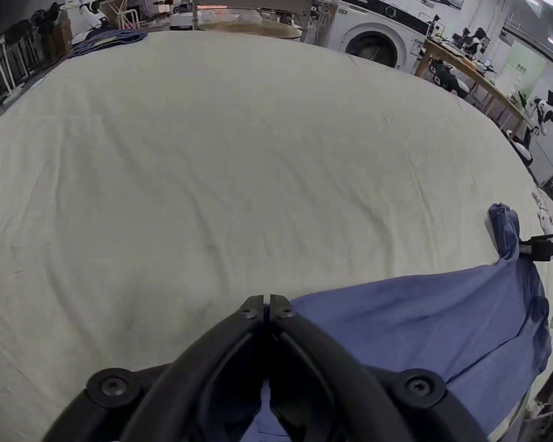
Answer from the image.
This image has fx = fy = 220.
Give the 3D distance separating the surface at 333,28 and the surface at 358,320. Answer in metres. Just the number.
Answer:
1.371
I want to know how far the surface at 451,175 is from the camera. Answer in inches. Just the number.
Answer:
13.0
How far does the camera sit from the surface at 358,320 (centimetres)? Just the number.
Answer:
16.0
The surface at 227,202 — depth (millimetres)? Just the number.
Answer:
218
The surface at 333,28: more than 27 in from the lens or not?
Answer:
Yes
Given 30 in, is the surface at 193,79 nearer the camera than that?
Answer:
Yes
